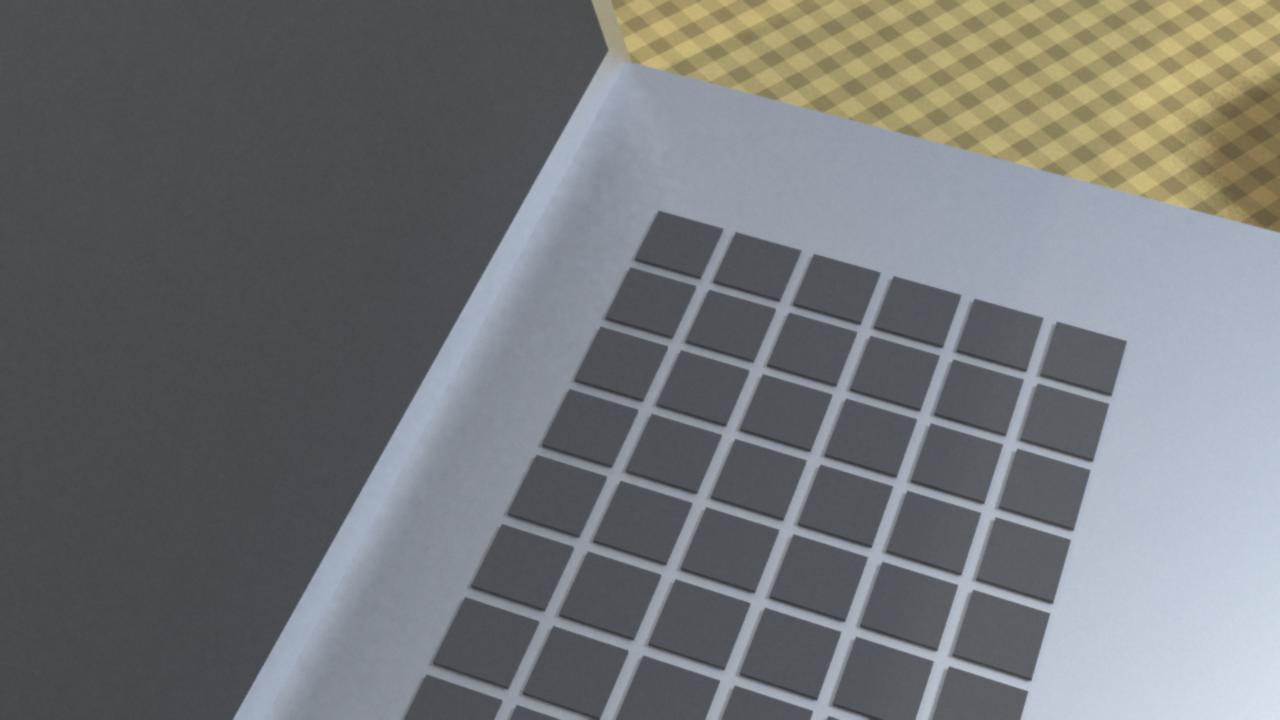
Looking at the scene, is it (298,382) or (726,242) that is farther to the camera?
(726,242)

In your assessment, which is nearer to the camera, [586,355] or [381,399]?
[381,399]

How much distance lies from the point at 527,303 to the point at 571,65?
0.062 meters

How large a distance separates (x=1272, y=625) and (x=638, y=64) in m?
0.206

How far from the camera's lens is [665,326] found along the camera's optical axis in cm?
45.3

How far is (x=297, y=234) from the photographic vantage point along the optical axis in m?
0.387

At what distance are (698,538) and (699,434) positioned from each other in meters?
0.027

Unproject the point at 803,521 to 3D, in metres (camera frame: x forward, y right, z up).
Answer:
(0.420, 0.034, -0.033)

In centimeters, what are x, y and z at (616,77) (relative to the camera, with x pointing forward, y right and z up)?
(50.5, -0.6, 7.0)

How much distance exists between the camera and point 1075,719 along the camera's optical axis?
1.289 feet

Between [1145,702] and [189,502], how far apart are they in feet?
0.612

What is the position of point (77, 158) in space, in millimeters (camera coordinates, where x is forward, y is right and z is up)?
(330, -91, 33)

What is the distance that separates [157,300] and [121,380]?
0.016m

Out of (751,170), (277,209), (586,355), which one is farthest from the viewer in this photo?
(751,170)

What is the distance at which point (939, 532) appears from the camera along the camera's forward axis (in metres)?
0.419

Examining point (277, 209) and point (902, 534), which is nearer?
point (277, 209)

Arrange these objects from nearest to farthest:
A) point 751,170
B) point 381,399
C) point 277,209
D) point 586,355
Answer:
point 277,209
point 381,399
point 586,355
point 751,170

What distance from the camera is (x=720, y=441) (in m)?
0.434

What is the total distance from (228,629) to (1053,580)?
164 mm

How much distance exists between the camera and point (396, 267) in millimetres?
419

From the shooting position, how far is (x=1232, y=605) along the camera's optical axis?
0.410 m

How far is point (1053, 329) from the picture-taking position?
45.5 centimetres

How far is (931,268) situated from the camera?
1.530ft
